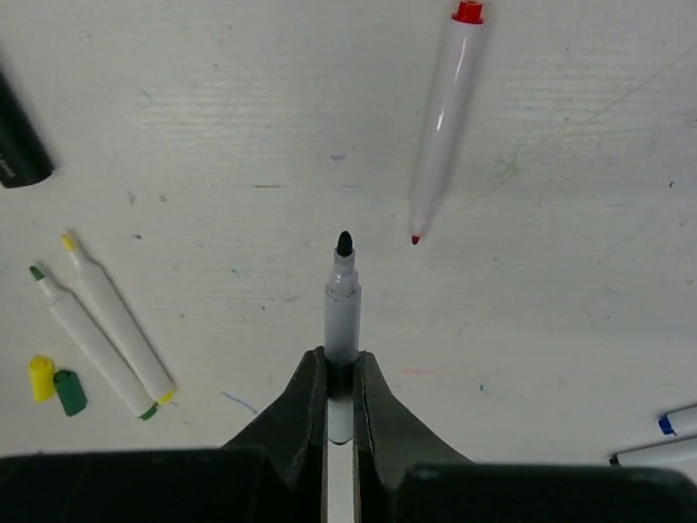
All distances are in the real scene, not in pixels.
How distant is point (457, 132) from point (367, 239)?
0.188 ft

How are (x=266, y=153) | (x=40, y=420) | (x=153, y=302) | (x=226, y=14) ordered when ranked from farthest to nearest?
(x=40, y=420)
(x=153, y=302)
(x=266, y=153)
(x=226, y=14)

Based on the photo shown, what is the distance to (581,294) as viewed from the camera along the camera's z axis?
20.5 centimetres

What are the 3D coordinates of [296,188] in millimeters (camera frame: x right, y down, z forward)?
(-21, -29, 199)

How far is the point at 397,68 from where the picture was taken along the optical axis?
166 millimetres

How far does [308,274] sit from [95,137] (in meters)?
0.104

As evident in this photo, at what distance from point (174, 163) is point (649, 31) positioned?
171 mm

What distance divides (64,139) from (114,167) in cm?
2.2

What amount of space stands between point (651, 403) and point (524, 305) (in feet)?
0.278

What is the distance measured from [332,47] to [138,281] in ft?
0.487

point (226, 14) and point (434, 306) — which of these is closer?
point (226, 14)

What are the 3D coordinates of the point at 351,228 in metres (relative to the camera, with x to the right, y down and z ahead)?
(0.001, -0.013, 0.206)

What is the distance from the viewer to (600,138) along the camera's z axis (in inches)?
6.60

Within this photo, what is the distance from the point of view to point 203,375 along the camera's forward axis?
0.913ft

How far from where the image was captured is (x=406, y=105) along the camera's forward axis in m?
0.173

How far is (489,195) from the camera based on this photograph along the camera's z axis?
187mm

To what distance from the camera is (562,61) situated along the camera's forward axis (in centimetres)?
15.6

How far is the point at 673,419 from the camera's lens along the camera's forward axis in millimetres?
235

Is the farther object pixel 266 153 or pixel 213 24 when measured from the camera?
pixel 266 153

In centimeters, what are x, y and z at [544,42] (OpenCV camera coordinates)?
(6.0, -6.7, 15.4)

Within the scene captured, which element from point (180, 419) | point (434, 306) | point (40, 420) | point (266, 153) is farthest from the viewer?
point (40, 420)

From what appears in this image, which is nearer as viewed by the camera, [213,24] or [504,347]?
[213,24]

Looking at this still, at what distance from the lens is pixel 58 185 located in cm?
21.9
